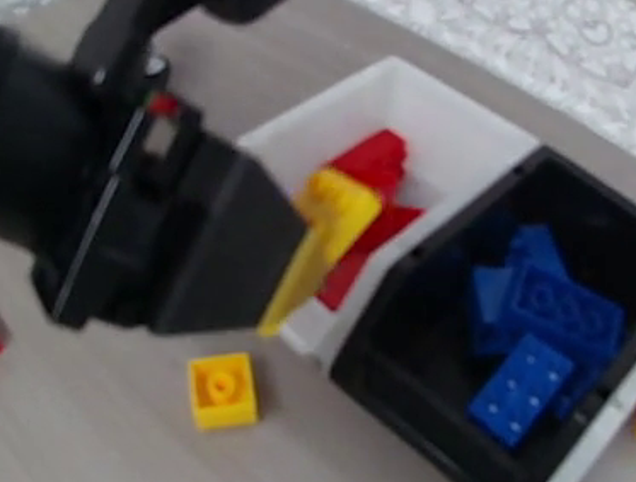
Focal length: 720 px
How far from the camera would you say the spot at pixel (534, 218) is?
42.1cm

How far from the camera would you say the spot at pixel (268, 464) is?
35.5cm

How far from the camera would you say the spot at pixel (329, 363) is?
35.9cm

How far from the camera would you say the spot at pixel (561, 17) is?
54.6cm

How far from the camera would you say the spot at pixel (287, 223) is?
22.0cm

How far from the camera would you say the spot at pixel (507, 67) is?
61.8cm

